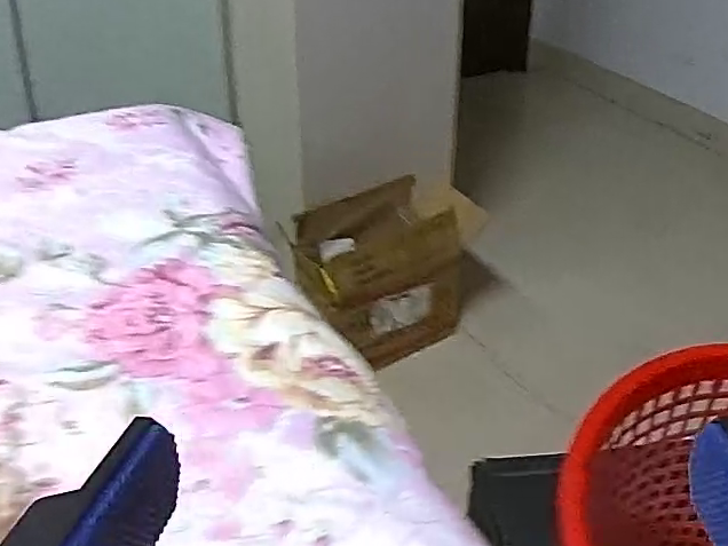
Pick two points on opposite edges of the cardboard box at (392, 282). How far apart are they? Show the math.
Physical span ≈ 29.3 cm
Edges: (362, 194), (416, 349)
Span in the image = √((416 - 362)² + (349 - 194)²) = 164 px
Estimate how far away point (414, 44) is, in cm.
115.2
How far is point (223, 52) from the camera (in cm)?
123.1
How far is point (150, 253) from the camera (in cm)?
34.7
